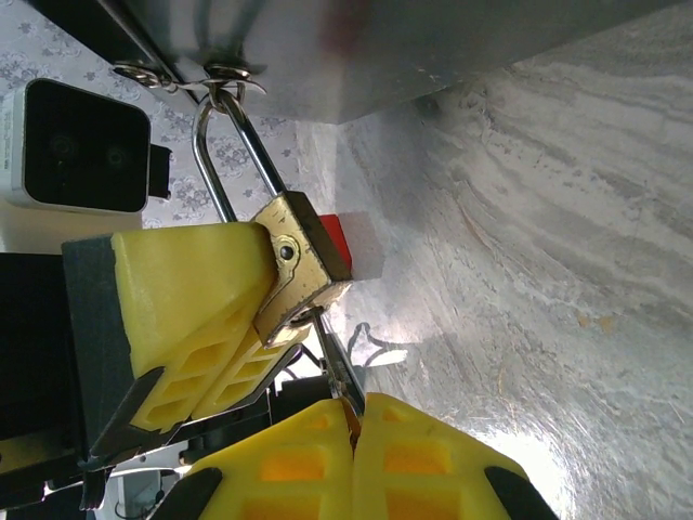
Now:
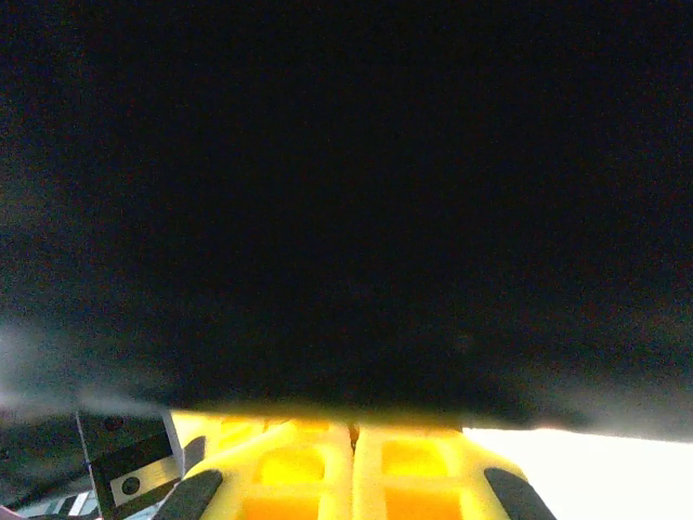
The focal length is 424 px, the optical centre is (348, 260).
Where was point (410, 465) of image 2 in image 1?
moved
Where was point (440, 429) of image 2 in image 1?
moved
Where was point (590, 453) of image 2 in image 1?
[541, 449]
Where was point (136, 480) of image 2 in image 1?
out of view
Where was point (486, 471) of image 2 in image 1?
on the gripper
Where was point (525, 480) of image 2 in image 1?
on the gripper
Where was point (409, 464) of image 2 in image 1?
moved
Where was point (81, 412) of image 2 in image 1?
out of view
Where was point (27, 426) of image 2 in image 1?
out of view
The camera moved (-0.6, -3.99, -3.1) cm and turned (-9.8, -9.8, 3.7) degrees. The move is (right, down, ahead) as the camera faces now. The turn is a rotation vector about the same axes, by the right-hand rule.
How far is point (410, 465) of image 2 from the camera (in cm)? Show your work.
Match in image 1: it moved, so can't triangulate
Estimated depth ~ 7.3 cm
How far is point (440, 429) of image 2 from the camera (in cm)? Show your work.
Match in image 1: it moved, so can't triangulate
Estimated depth ~ 7.5 cm
